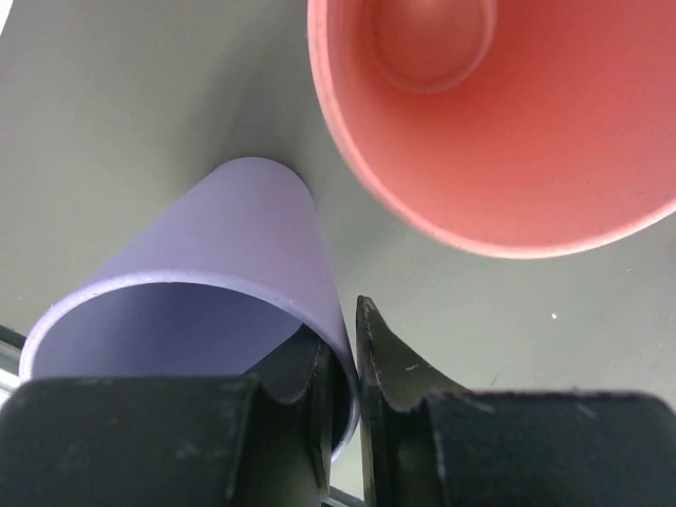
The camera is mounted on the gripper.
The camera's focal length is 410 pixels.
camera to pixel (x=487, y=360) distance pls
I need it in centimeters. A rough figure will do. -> ~27 centimeters.
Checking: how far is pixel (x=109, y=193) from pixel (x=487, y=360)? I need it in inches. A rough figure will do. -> ~10 inches.
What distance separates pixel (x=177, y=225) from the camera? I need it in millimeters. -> ~112 millimeters.
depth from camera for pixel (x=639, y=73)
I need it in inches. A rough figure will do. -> ~4 inches.
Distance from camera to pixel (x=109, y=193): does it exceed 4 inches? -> Yes.
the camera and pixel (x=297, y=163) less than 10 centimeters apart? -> No.
